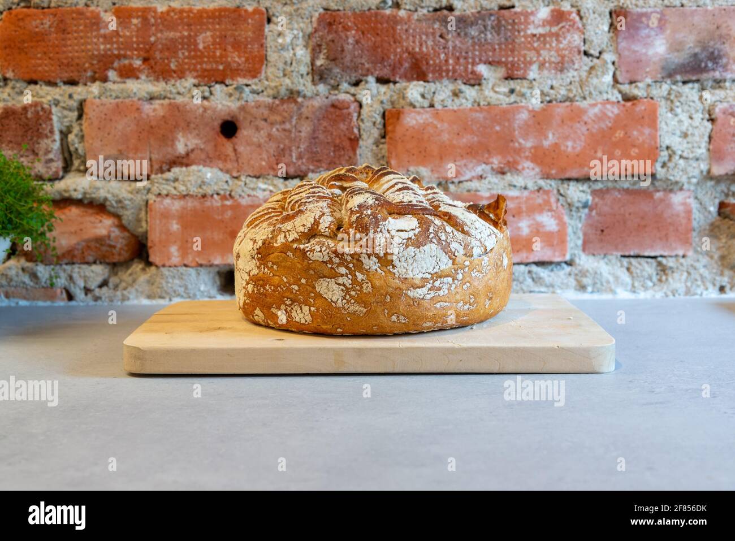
Q: What's farther from the viewpoint: the wooden cutting board at column 303, row 353 or the red brick at column 519, row 137?
A: That would be the red brick.
Q: What's farther from the viewpoint: the loaf of bread at column 372, row 256 or the weathered brick at column 207, row 142?
A: That would be the weathered brick.
Q: What's farther from the viewpoint: the spot at column 467, row 143 or the spot at column 567, row 355?
A: That would be the spot at column 467, row 143.
Q: Estimate the distance from the camera to the spot at column 677, row 8. Measure in cm.
A: 102 centimetres or so.
Q: How far is the spot at column 154, row 263 from me, looking through this camera (cm)?
A: Roughly 103 centimetres from the viewpoint.
Q: Determine the distance from the loaf of bread at column 372, row 256 to the weathered brick at column 207, row 142. Measure in cm.
A: It comes to 31 centimetres.
